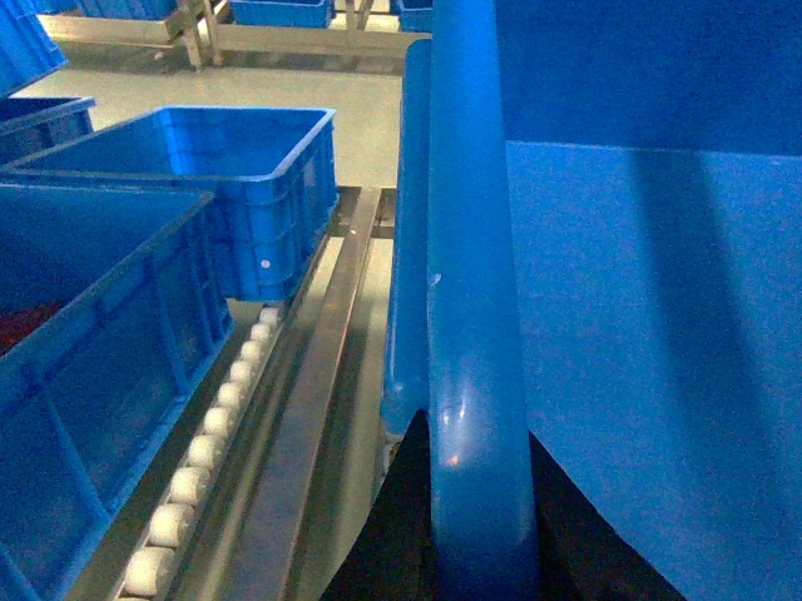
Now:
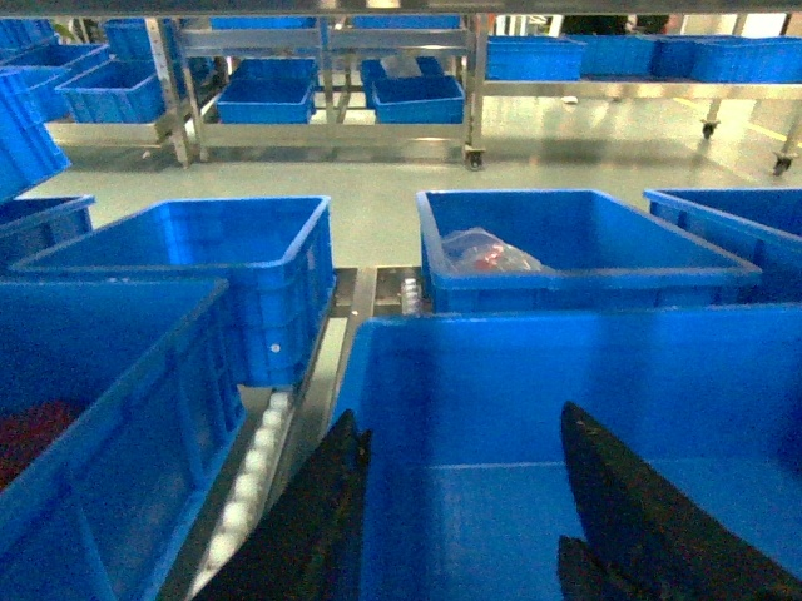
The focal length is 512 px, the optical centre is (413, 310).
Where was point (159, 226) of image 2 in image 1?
[159, 133]
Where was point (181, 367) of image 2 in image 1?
[160, 277]
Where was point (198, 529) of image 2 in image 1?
[180, 430]
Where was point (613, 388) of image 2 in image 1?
hidden
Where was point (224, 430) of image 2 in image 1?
[210, 340]
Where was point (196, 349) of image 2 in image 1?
[178, 261]
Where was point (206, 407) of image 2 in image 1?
[190, 317]
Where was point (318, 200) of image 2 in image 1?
[322, 113]
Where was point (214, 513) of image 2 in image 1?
[197, 417]
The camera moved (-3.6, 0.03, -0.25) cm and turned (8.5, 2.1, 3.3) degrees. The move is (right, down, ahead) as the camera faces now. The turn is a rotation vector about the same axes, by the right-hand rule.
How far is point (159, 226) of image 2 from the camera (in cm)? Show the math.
Match in image 1: (159, 133)
Lens distortion: small
Corrected for the turn = (159, 133) rotated by (-8.5, -2.1, -3.3) degrees = (138, 227)
Disparity in x = 138 − 159 = -21 px
Pixels from centre = 138 − 413 = -275 px
Depth = (focal length × move right − pixels from centre × move ahead) / disparity = (512 × (-3.6) − (-275) × (-0.25)) / (-21) = (-1843.2 − 68.75) / (-21) = -1911.95 / (-21) = 91.0 cm
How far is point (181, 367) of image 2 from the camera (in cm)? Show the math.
Match in image 1: (160, 277)
Lens distortion: small
Corrected for the turn = (160, 277) rotated by (-8.5, -2.1, -3.3) degrees = (136, 369)
Disparity in x = 136 − 181 = -45 px
Pixels from centre = 136 − 413 = -277 px
Depth = (focal length × move right − pixels from centre × move ahead) / disparity = (512 × (-3.6) − (-277) × (-0.25)) / (-45) = (-1843.2 − 69.25) / (-45) = -1912.45 / (-45) = 42.5 cm
